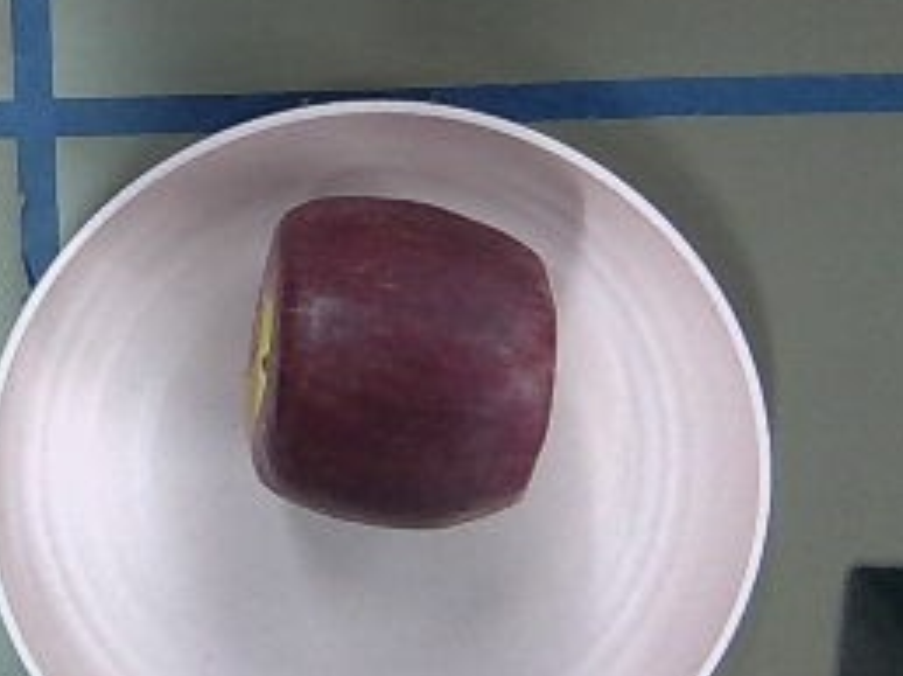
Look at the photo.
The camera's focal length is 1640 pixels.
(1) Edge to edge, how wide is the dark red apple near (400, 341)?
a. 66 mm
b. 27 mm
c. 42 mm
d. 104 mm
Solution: a. 66 mm
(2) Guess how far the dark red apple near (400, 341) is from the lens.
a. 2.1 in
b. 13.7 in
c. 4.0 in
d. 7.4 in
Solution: b. 13.7 in
